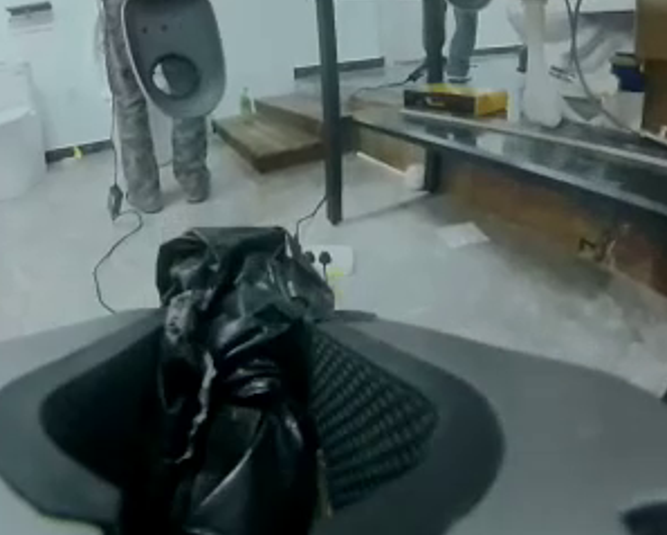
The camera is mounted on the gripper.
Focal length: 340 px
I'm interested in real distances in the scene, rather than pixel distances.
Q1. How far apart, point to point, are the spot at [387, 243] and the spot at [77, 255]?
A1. approx. 97.6 cm

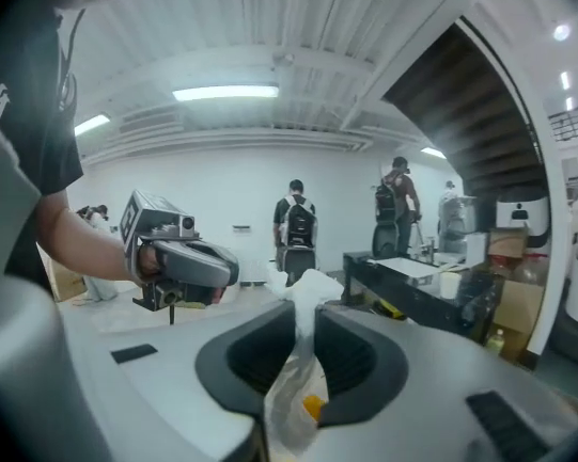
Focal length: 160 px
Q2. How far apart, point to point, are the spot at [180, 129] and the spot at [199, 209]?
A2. approx. 132.4 cm

